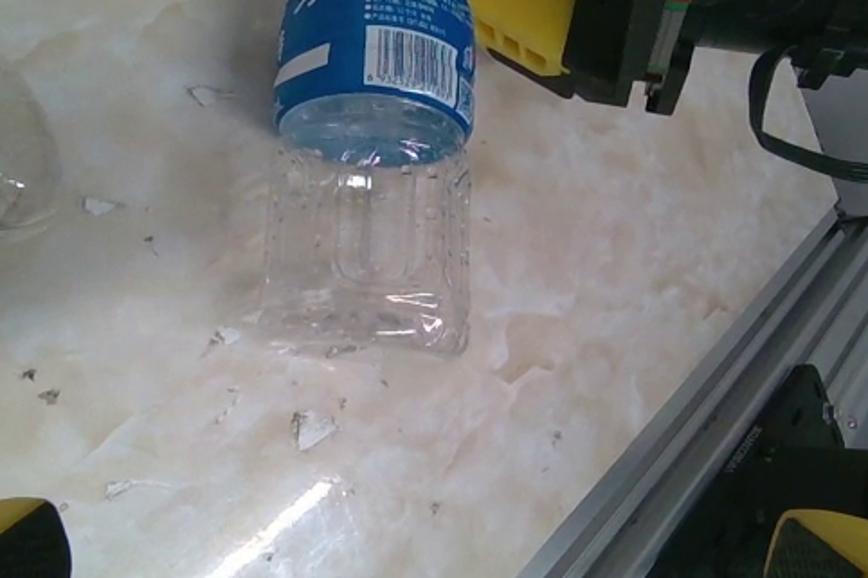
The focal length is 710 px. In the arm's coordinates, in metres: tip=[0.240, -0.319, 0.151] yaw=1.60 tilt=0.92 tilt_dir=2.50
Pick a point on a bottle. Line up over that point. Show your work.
Bottle: at (370, 207)
Where the gripper would land: (112, 483)
Error right in the image ≈ 0.082 m
Error up in the image ≈ 0.097 m
Image right, in the arm's axes = (cos(yaw), sin(yaw)) = (cos(1.60), sin(1.60)) = (-0.029, 1.000)
Image up, in the arm's axes = (-sin(yaw), cos(yaw)) = (-1.000, -0.029)
Move = error right · image right + error up · image up = 0.082 · (-0.029, 1.000) + 0.097 · (-1.000, -0.029) = (-0.099, 0.079) m
Goal = tip + move = (0.240, -0.319) + (-0.099, 0.079) = (0.141, -0.240) m
Length of the move = √((-0.099)² + 0.079²) = 0.127 m
Lined up before the move (within 0.02 m)? 0.127 ≥ 0.02, so no
